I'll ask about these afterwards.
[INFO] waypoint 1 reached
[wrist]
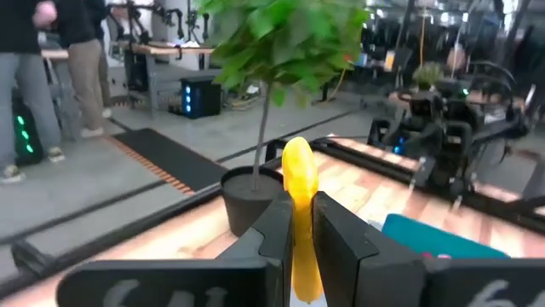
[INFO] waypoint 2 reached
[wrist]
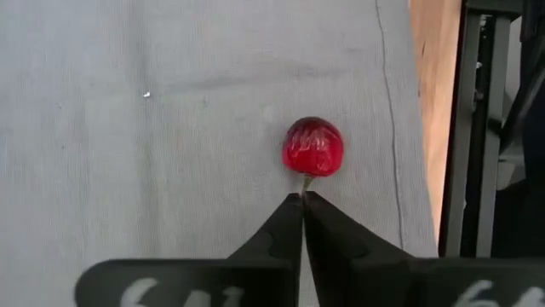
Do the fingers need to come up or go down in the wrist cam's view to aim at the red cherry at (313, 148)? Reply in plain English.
For the fingers to point right at the red cherry at (313, 148), the wrist-cam view says move up.
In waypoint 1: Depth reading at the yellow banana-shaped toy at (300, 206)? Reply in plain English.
The distance from the camera to the yellow banana-shaped toy at (300, 206) comes out to 10.0 cm.
